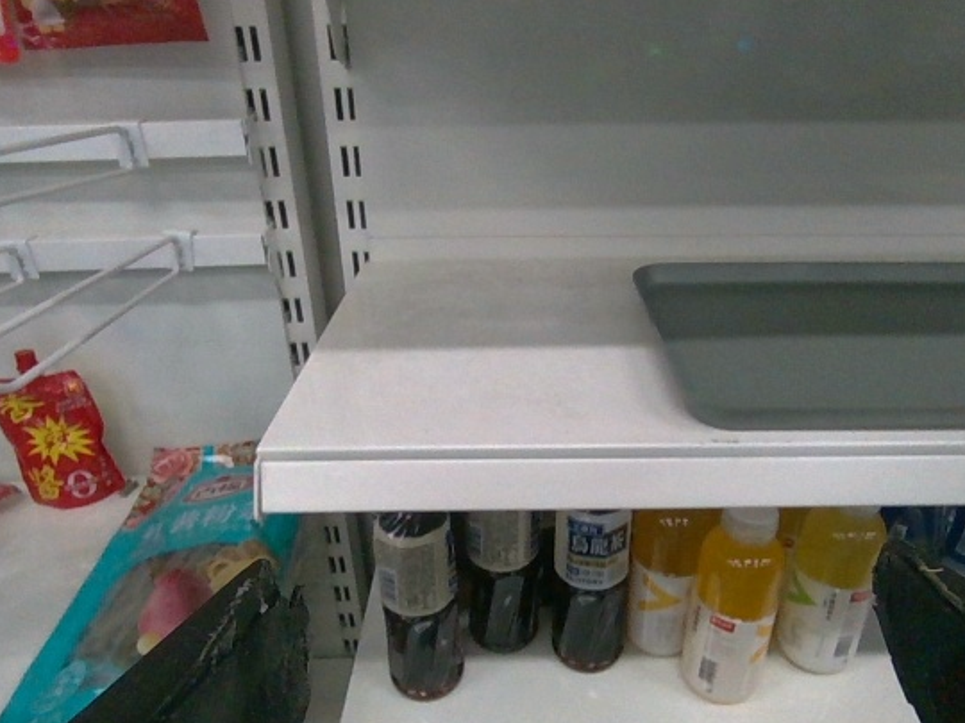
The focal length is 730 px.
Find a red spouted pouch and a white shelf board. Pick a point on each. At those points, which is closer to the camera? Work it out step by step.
Red spouted pouch: at (50, 420), depth ~ 73.0 cm
White shelf board: at (467, 381), depth ~ 48.4 cm
Comparison: 48.4 < 73.0
Answer: white shelf board
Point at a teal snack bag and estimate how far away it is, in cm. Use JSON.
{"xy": [188, 536], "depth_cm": 65.6}
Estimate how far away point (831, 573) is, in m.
0.57
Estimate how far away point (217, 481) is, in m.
0.73
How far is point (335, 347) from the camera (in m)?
0.54
